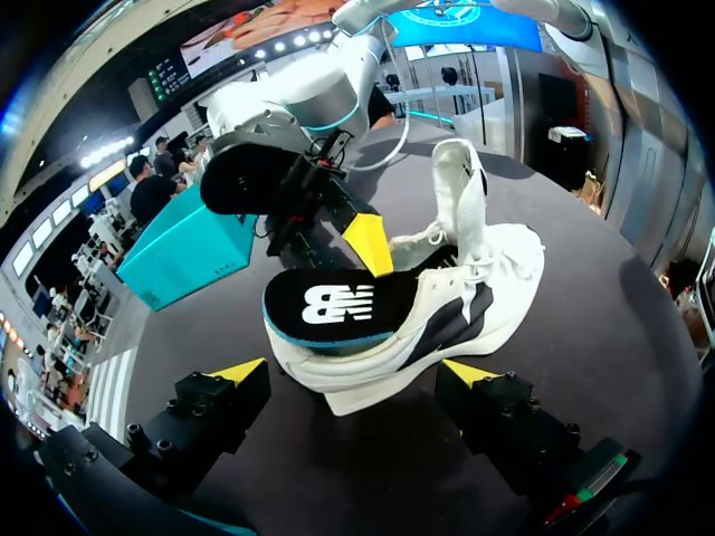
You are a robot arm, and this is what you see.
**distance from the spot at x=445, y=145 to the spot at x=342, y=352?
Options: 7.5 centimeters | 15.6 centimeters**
15.6 centimeters

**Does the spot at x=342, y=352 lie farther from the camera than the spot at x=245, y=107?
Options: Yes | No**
No

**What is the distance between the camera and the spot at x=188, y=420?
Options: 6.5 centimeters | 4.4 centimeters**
4.4 centimeters

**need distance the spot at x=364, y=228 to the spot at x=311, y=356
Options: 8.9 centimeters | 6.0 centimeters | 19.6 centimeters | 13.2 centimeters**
8.9 centimeters

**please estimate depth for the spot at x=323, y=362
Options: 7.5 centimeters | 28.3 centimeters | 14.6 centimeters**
14.6 centimeters

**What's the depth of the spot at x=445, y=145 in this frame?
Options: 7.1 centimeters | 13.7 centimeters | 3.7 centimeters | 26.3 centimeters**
13.7 centimeters

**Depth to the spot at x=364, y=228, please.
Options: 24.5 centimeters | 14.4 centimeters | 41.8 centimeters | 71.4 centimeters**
14.4 centimeters

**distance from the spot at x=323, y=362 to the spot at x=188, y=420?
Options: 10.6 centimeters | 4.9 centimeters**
10.6 centimeters

